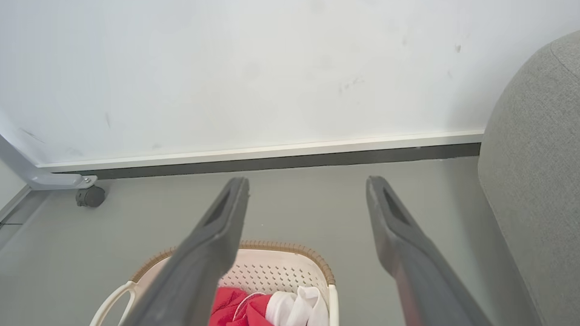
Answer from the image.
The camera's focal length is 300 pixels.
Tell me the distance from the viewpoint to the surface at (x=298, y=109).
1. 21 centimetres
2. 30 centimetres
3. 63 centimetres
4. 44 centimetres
3
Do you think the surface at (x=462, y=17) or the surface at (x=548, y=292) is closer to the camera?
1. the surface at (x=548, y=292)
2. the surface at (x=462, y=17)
1
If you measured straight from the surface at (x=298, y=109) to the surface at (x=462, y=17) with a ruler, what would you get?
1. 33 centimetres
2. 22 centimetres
1
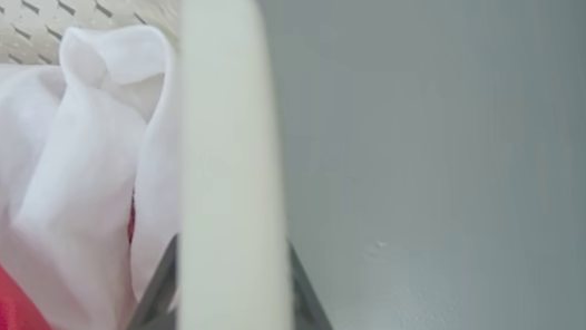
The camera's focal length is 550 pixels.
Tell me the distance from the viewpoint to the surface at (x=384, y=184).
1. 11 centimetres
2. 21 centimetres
2
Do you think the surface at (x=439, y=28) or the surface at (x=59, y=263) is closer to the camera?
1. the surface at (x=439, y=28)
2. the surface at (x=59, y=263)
2
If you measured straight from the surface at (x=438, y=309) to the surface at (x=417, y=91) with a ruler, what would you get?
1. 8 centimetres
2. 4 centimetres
1
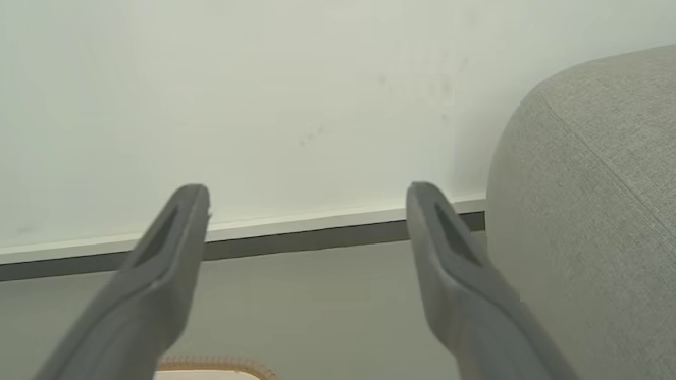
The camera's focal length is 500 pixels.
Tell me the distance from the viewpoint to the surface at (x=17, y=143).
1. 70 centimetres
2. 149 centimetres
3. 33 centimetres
1
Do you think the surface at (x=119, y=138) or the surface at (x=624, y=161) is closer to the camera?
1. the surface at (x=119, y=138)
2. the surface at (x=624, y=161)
2
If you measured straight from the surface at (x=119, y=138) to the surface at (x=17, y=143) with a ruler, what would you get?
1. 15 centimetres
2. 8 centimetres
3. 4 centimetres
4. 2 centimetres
1
